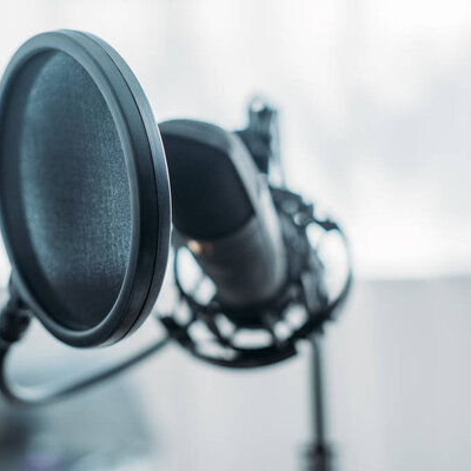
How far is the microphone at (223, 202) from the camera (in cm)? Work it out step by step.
Edges: (200, 121), (237, 307)
Real size across the view ~ 11.7 cm
Apparent size = sqrt((237 - 200)**2 + (307 - 121)**2) = 190 px
Focal length ~ 690 px
Depth = focal length * real size / apparent size = 690 * 11.7 / 190 = 42.5 cm
